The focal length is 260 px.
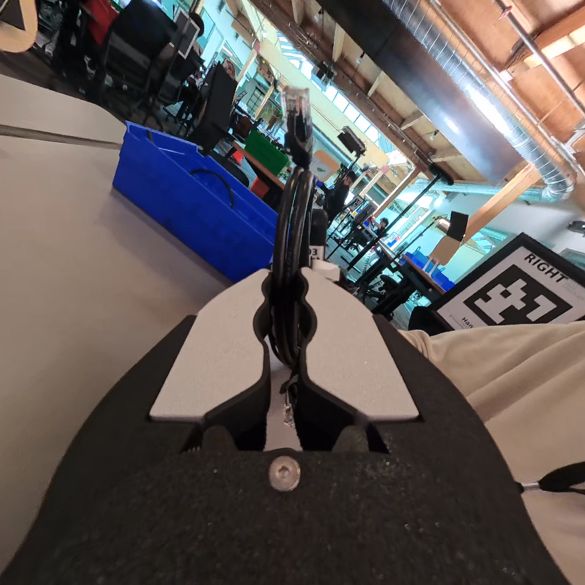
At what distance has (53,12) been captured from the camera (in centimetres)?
352.4

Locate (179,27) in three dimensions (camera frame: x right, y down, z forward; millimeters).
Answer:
(-1093, -2537, 2488)

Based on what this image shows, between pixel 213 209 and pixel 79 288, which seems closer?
pixel 79 288

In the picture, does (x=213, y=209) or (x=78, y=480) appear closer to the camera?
(x=78, y=480)

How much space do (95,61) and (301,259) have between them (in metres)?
3.405

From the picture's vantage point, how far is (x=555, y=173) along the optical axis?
3234 millimetres

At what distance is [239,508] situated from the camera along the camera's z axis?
45 mm

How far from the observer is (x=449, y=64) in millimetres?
2958

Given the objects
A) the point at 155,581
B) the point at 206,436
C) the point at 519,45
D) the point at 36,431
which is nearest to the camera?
the point at 155,581

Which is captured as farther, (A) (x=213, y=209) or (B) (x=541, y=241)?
(B) (x=541, y=241)

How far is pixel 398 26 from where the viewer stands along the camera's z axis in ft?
10.659

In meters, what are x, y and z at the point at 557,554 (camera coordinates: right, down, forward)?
(0.255, 0.253, 0.258)

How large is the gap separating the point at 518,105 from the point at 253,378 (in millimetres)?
4555

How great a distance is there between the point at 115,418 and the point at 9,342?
7.91 inches

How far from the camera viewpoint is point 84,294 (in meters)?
0.249

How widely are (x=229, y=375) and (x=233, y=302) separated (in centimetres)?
3.4

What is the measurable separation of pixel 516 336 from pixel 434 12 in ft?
13.116

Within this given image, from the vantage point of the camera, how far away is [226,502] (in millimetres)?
45

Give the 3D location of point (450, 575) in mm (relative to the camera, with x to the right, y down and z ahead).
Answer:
(23, 41, 39)

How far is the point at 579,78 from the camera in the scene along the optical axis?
2.966m

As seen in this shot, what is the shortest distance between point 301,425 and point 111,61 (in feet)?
10.461

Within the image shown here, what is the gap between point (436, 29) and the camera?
2793mm

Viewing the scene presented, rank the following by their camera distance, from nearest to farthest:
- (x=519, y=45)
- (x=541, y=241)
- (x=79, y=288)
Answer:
(x=79, y=288)
(x=519, y=45)
(x=541, y=241)
